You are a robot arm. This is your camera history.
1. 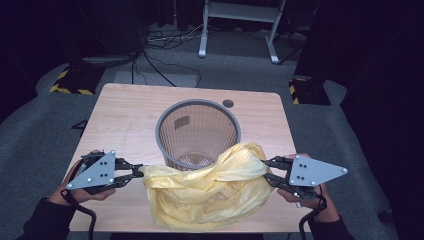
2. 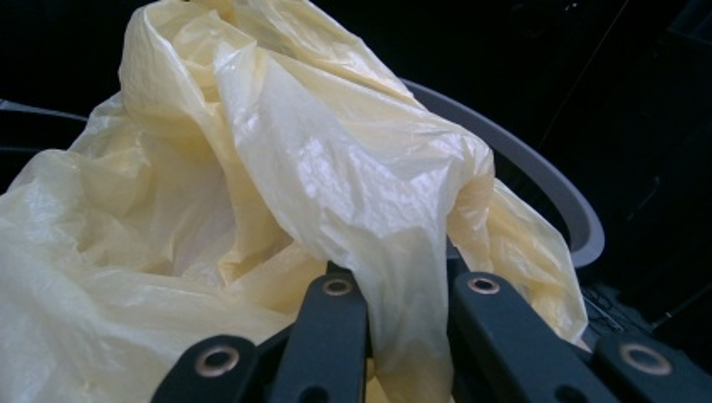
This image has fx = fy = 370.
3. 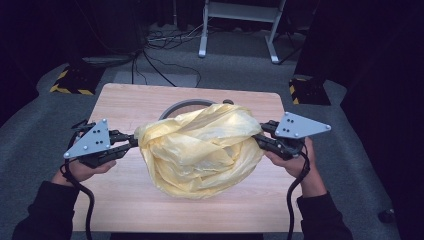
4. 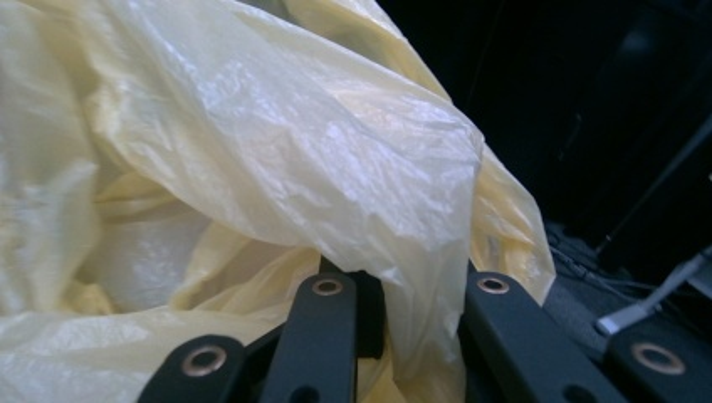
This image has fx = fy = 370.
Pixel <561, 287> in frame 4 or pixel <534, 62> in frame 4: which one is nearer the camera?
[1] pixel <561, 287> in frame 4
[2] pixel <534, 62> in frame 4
2
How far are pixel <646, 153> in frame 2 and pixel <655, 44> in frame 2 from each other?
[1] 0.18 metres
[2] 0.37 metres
2
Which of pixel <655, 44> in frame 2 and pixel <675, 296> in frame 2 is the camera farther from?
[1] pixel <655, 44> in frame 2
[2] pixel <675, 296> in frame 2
2
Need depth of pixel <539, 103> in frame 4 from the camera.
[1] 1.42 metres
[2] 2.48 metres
1
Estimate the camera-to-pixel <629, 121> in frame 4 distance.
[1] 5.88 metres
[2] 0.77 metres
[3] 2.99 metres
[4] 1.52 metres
4
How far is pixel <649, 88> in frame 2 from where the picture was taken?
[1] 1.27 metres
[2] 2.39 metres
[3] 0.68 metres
1
